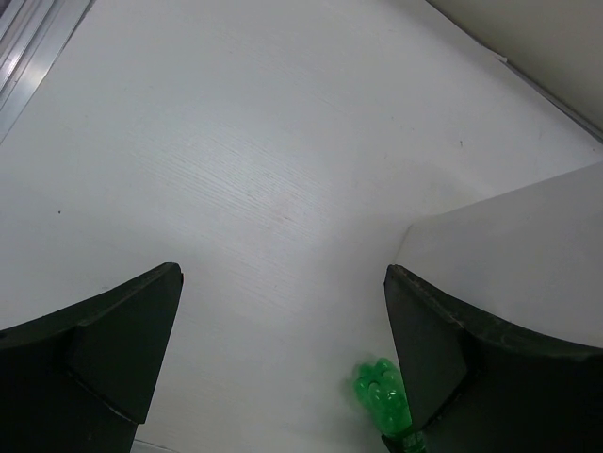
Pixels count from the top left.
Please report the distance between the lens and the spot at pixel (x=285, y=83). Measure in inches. 18.7in
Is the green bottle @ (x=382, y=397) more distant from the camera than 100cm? nope
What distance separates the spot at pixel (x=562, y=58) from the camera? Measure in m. 0.579m
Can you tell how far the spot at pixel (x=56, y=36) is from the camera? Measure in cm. 39.5cm
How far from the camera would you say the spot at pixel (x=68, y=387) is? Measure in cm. 7.8cm
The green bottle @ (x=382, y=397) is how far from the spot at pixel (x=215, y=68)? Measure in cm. 44.5cm
